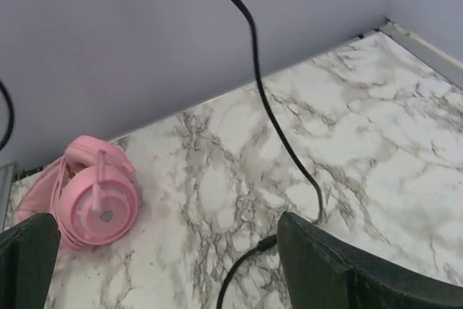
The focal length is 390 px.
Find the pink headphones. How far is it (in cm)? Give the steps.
Position in the image: (82, 190)
Edge pixels: (62, 244), (108, 143)
Size in the image = sqrt((108 - 62)**2 + (244 - 143)**2) = 111 px
Actual size ~ 14.6 cm
Distance from the camera = focal length * actual size / size in the image = 390 * 14.6 / 111 = 51.3 cm
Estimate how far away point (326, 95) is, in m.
0.586
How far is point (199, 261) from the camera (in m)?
0.470
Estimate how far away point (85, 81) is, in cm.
66.3
